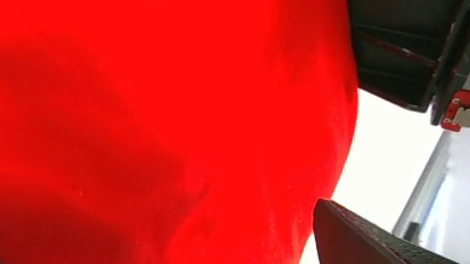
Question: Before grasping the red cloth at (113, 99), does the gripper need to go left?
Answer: Yep.

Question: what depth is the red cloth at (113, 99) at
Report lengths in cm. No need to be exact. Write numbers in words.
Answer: Thirteen centimetres.

